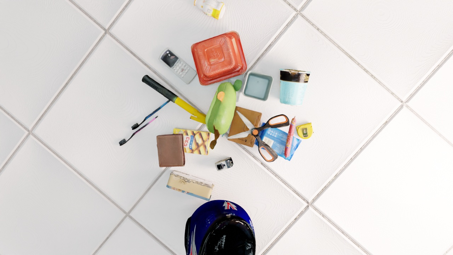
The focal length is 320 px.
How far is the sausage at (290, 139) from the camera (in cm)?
114.4
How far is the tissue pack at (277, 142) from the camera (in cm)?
118.5
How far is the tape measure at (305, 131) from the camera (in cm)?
118.6
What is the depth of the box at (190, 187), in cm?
120.5
